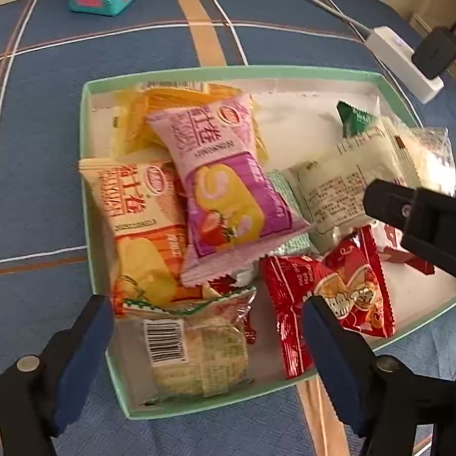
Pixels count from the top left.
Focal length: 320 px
> If a sheet were pulled sideways across the picture so it covered the barcode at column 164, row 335 before the green packet at column 355, row 120, which side would it come from, right or left?
Options: right | left
left
> For someone facing the lens head-on, which arm, left or right, would have to reach across their body to touch the shallow teal-rimmed tray at column 98, row 267?
Options: right | left
left
> Rotate this picture by 180°. Which side is the green packet at column 355, row 120 on relative to the barcode, left or right?
Options: right | left
left
> If a hand at the photo's centre retreats from the shallow teal-rimmed tray at column 98, row 267, does it go right or left?
Options: right | left
right
> If the green packet at column 355, row 120 were picked up and set down right beside the barcode, would it have moved mostly toward the camera or away from the camera?
Options: toward the camera | away from the camera
toward the camera
